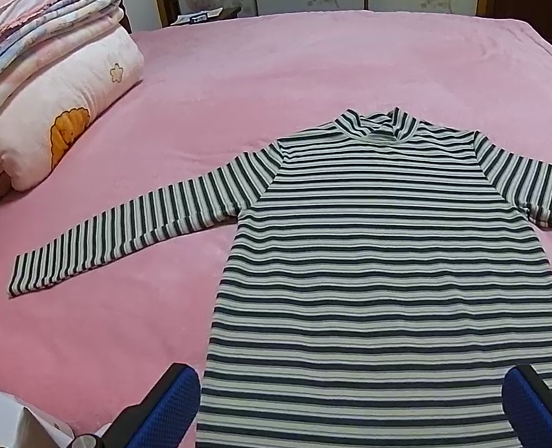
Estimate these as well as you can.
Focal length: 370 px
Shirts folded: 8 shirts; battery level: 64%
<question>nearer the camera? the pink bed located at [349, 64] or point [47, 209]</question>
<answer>point [47, 209]</answer>
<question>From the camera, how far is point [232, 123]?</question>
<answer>77.4 cm</answer>
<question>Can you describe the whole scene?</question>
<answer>A long-sleeved top with dark and light bands is spread out on a soft pink surface that looks like a bed. Folded bedding is piled in the upper left corner, and parts of a gripper show along the bottom edge.</answer>
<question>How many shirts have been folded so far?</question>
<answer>8 shirts have been folded so far.</answer>
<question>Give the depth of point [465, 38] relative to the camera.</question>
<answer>106.6 cm</answer>
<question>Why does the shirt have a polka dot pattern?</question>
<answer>The shirt doesn't have polka dots; it is striped.</answer>
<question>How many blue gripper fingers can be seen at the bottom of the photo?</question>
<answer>There are two blue gripper fingers.</answer>
